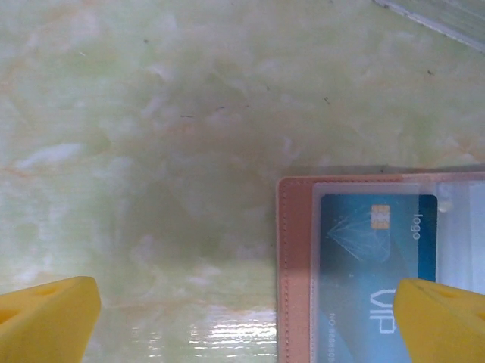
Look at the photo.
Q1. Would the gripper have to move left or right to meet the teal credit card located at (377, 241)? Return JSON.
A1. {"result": "right"}

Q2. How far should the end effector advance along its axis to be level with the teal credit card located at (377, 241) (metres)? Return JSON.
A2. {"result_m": 0.038}

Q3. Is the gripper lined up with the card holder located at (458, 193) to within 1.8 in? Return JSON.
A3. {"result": false}

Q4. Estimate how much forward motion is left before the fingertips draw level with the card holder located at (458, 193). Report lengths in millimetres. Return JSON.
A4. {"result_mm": 56}

